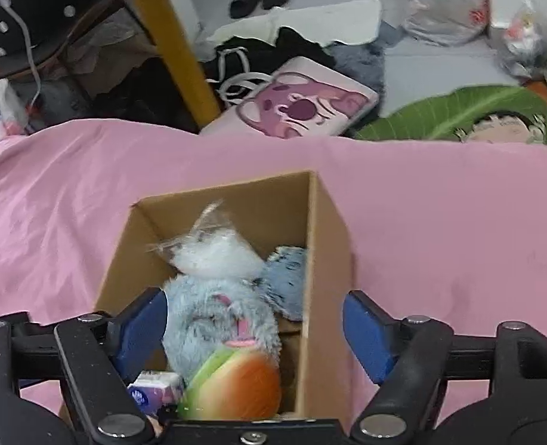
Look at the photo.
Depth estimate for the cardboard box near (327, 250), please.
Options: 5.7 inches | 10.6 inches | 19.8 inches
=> 10.6 inches
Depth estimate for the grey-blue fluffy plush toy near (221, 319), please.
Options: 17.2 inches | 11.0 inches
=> 11.0 inches
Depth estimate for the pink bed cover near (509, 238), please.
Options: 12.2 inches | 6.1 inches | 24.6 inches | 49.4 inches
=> 12.2 inches
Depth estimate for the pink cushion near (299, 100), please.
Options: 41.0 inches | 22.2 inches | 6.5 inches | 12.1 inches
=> 41.0 inches
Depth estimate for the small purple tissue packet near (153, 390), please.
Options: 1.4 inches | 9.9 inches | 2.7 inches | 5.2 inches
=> 9.9 inches
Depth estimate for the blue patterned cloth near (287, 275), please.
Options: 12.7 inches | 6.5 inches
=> 12.7 inches
